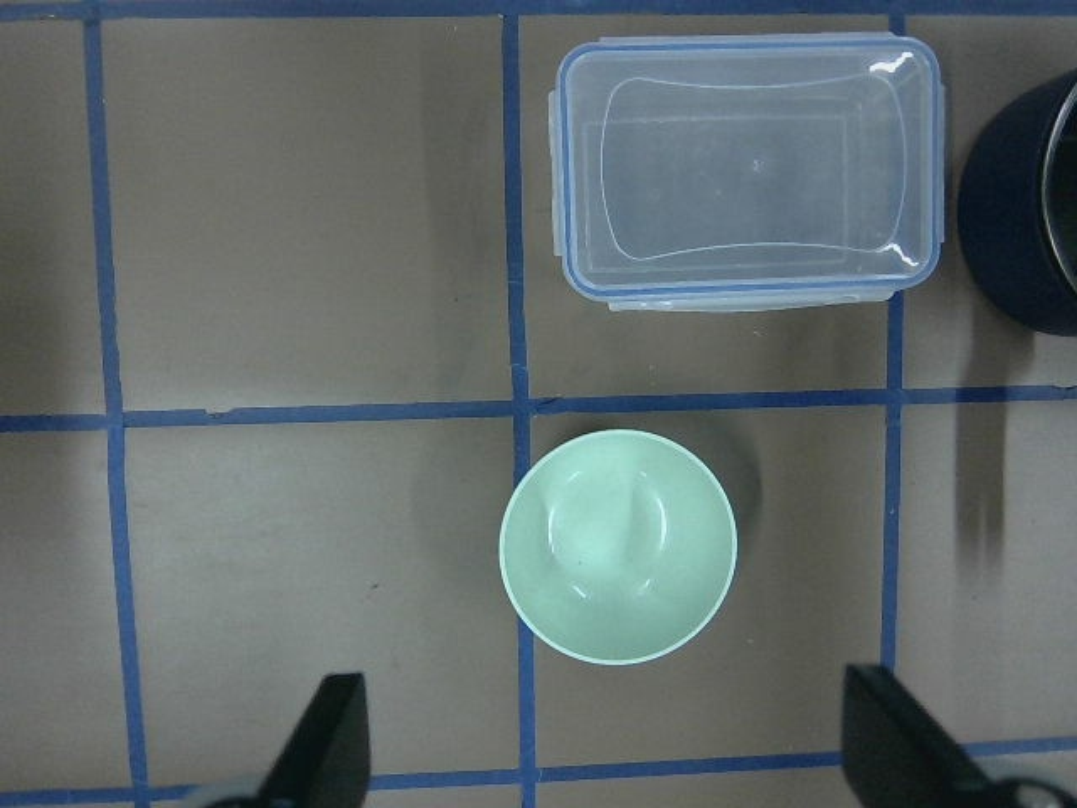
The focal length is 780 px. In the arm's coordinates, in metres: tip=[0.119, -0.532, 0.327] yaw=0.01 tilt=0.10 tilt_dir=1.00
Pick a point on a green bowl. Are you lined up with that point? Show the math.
Green bowl: at (618, 529)
Where the gripper would land: (536, 491)
Gap right in the image ≈ 0.051 m
Gap up in the image ≈ -0.029 m
Image right, in the arm's axes = (cos(yaw), sin(yaw)) = (cos(0.01), sin(0.01)) = (1.000, 0.010)
Image up, in the arm's axes = (-sin(yaw), cos(yaw)) = (-0.010, 1.000)
Move = gap right × image right + gap up × image up = 0.051 × (1.000, 0.010) + (-0.029) × (-0.010, 1.000) = (0.051, -0.028) m
New position = tip + move = (0.119, -0.532) + (0.051, -0.028) = (0.170, -0.560) m
Length of the move = √(0.051² + (-0.028)²) = 0.058 m
Lined up (within 0.02 m)? 0.058 ≥ 0.02, so no
